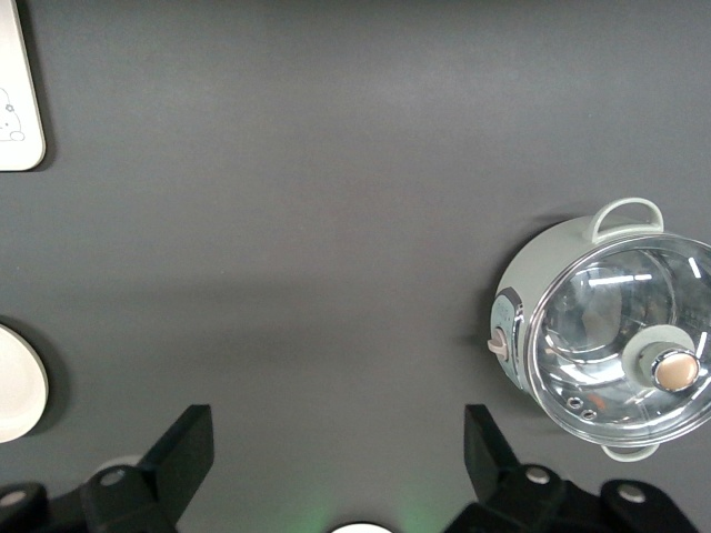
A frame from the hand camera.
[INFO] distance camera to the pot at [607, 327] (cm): 53.4
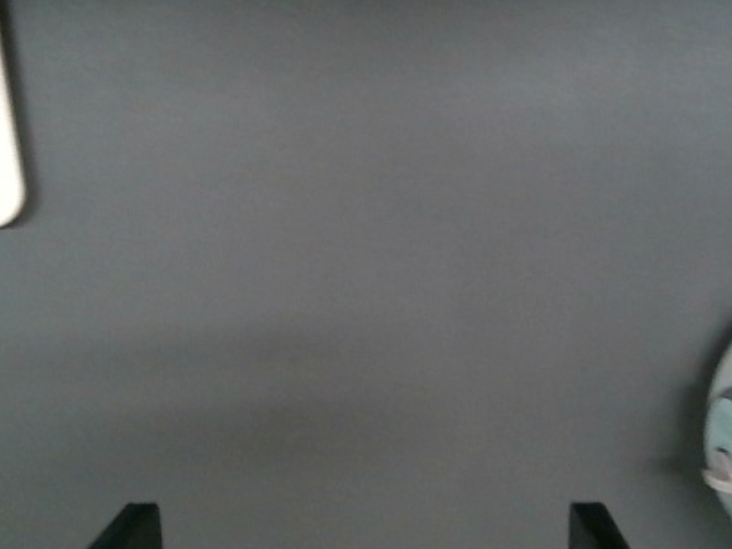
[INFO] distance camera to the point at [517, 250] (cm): 56.8
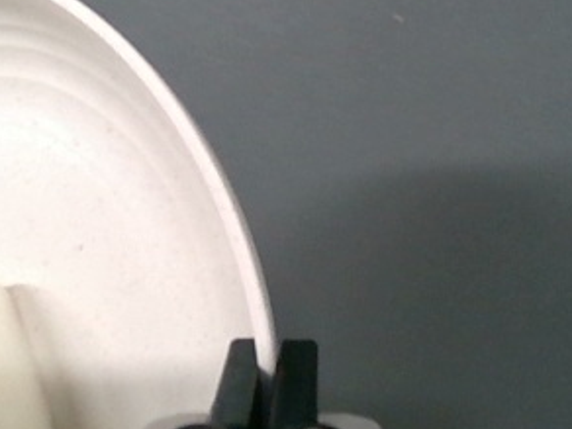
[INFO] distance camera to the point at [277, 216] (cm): 37.1
